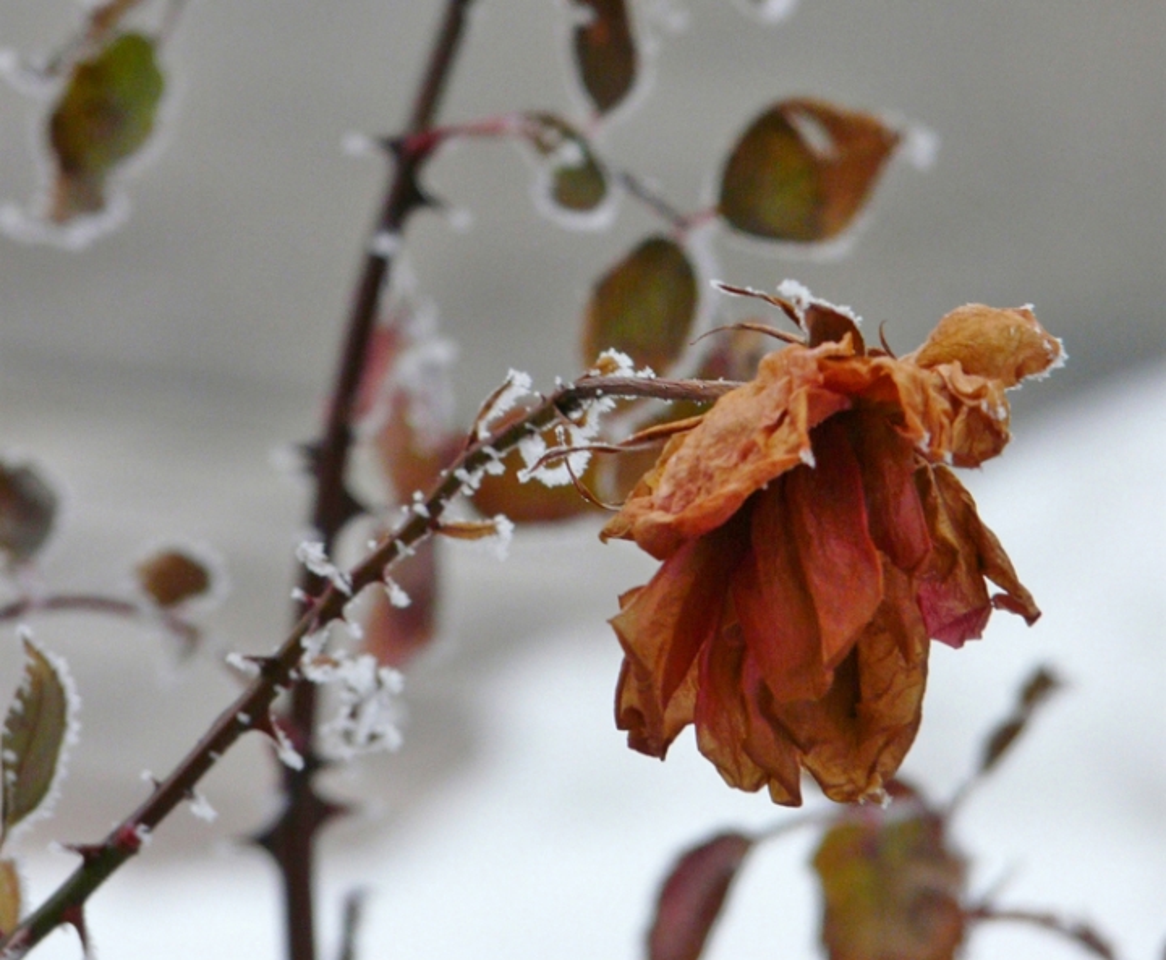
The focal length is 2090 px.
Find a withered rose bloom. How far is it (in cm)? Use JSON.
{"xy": [821, 552], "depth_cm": 22.3}
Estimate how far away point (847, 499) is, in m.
0.227
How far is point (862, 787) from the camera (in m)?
0.231
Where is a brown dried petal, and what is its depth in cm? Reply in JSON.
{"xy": [991, 344], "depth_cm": 23.1}
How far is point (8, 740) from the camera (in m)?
0.249
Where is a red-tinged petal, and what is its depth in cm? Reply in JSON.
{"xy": [836, 539], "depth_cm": 22.4}
